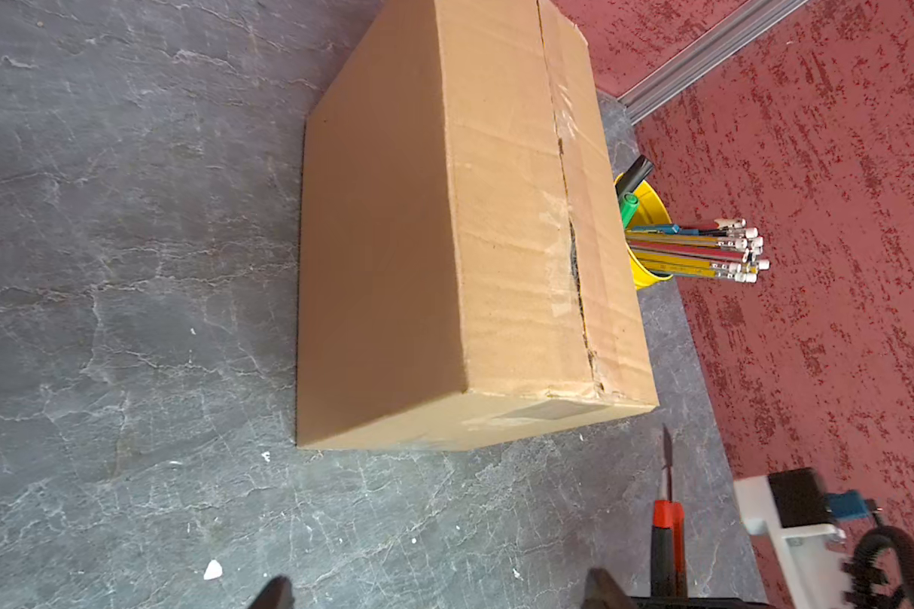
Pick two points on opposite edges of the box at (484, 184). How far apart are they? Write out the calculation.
Actual span: about 19.8 cm
Opposite edges: (301, 221), (607, 160)
Apparent span = sqrt((607 - 301)^2 + (221 - 160)^2) = 312 px
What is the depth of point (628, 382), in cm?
24.5
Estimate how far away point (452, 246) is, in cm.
20.8
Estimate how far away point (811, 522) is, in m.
0.292
